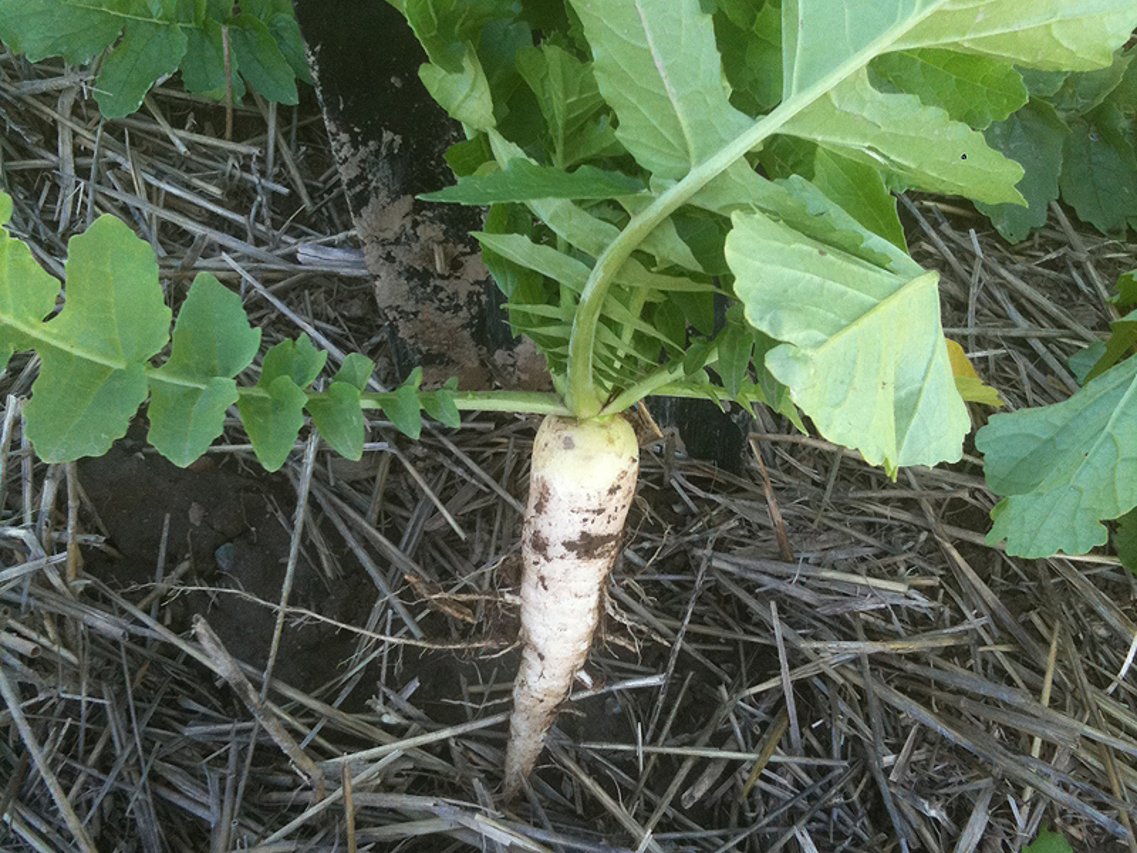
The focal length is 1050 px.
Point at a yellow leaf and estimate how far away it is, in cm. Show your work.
Pixel: (971, 380)
Endpoints: (948, 341), (992, 407)
Size in pixels = √((992 - 948)² + (407 - 341)²) = 79 px
True size ≈ 3.4 cm
Distance from the camera = focal length · true size / size in pixels = 1050 · 3.4 / 79 = 45.2 cm
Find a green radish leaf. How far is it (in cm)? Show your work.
Pixel: (852, 344)
Endpoints: (735, 216), (957, 458)
Size in pixels = √((957 - 735)² + (458 - 216)²) = 328 px
True size ≈ 11.0 cm
Distance from the camera = focal length · true size / size in pixels = 1050 · 11.0 / 328 = 35.2 cm
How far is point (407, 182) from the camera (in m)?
0.561
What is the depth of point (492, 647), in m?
0.620
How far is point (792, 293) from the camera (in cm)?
34.5
